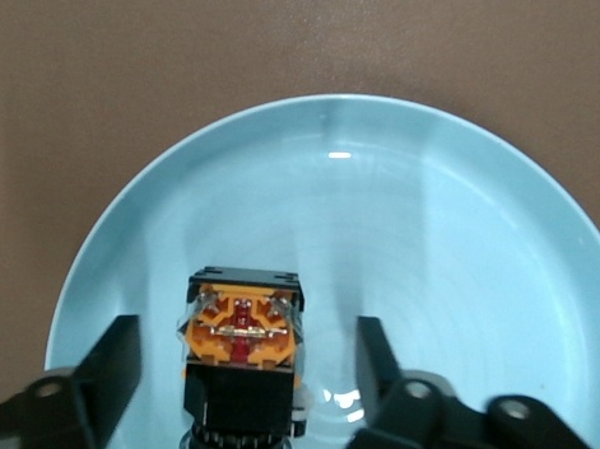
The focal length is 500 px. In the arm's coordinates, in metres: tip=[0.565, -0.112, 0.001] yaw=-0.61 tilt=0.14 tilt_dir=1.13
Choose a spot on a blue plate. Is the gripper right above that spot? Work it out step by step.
Blue plate: at (408, 219)
Going straight down, the gripper lands at: (246, 354)
Error right in the image ≈ 0.055 m
Error up in the image ≈ 0.043 m
Image right, in the arm's axes = (cos(yaw), sin(yaw)) = (cos(-0.61), sin(-0.61)) = (0.820, -0.573)
Image up, in the arm's axes = (-sin(yaw), cos(yaw)) = (0.573, 0.820)
Move = error right · image right + error up · image up = 0.055 · (0.820, -0.573) + 0.043 · (0.573, 0.820) = (0.070, 0.004) m
Goal = tip + move = (0.565, -0.112) + (0.070, 0.004) = (0.635, -0.108) m
Distance to move = √(0.070² + 0.004²) = 0.070 m
Lined up (within 0.02 m)? 0.070 ≥ 0.02, so no
